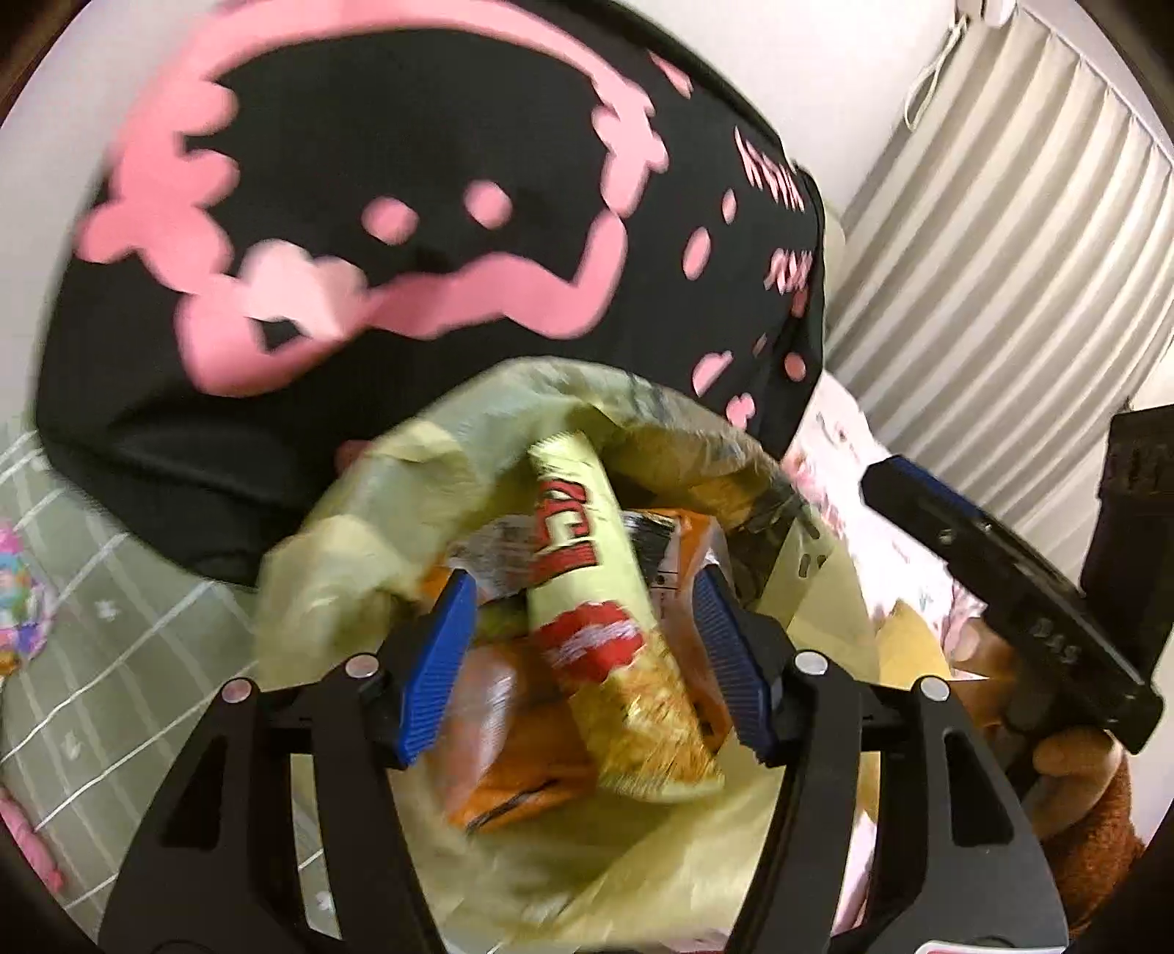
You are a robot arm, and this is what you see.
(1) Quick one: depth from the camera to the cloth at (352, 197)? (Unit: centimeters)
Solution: 14.7 centimeters
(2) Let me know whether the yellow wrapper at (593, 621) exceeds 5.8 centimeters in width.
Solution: no
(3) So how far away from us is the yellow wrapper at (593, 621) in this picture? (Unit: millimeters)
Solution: 136 millimeters
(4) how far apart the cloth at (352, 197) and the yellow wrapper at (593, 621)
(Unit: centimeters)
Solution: 19.1 centimeters
